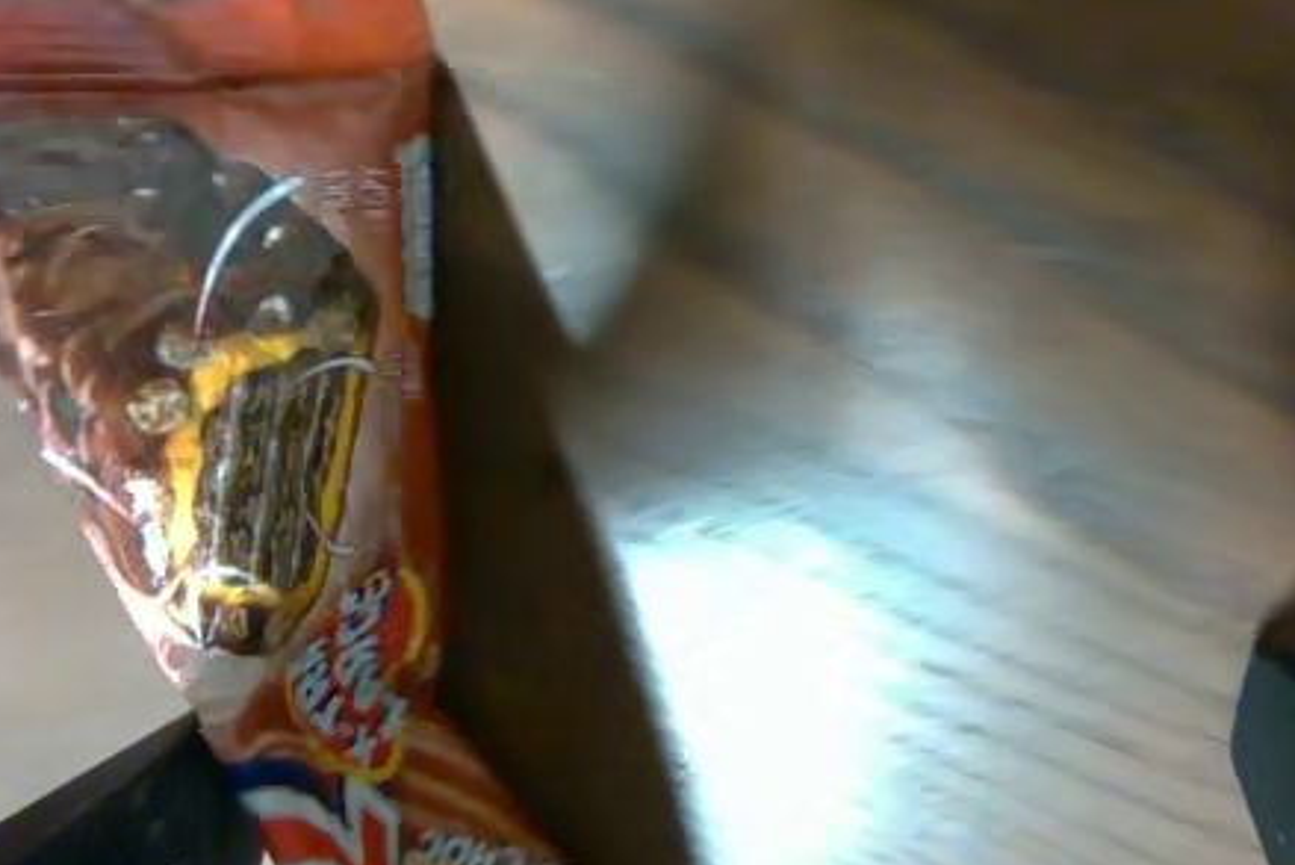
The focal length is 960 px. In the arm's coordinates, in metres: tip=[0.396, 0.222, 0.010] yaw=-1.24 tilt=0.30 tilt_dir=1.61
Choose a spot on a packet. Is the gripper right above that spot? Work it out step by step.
Packet: at (151, 163)
Spot straight below the gripper: (768, 653)
Offset right in the picture ≈ -0.046 m
Offset up in the picture ≈ 0.056 m
Picture right, in the arm's axes = (cos(yaw), sin(yaw)) = (cos(-1.24), sin(-1.24)) = (0.325, -0.946)
Picture up, in the arm's axes = (-sin(yaw), cos(yaw)) = (0.946, 0.325)
Move = offset right × picture right + offset up × picture up = -0.046 × (0.325, -0.946) + 0.056 × (0.946, 0.325) = (0.038, 0.062) m
Goal = tip + move = (0.396, 0.222) + (0.038, 0.062) = (0.434, 0.284) m
Length of the move = √(0.038² + 0.062²) = 0.073 m
Lined up (within 0.02 m)? 0.073 ≥ 0.02, so no
